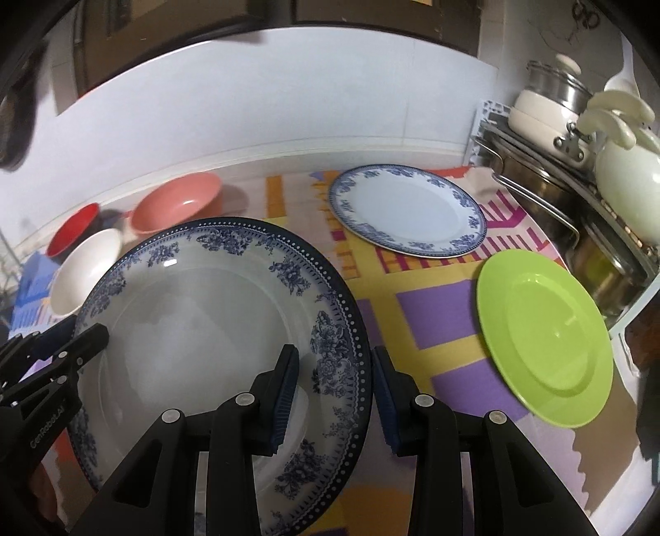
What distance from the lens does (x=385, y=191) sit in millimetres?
335

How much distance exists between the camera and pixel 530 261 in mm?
240

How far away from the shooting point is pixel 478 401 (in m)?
0.159

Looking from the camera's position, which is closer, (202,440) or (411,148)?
(202,440)

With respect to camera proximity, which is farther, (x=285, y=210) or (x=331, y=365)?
(x=285, y=210)

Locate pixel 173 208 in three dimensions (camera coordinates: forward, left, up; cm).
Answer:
(27.9, 21.5, 10.1)

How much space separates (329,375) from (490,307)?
170mm

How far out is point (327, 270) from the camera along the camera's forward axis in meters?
0.140

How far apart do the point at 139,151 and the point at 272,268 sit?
1.110 ft

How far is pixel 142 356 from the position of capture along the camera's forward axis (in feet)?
0.392

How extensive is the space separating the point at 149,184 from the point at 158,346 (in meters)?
0.321

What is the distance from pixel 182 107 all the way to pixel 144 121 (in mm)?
63

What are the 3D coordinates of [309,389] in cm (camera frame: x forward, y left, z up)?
(10.9, 1.1, -4.8)

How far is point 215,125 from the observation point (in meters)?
0.278

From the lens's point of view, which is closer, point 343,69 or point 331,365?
point 331,365

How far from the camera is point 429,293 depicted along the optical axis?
227 millimetres

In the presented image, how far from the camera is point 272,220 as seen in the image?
0.291 metres

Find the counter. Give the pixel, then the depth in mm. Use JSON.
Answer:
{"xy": [428, 312], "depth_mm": 213}
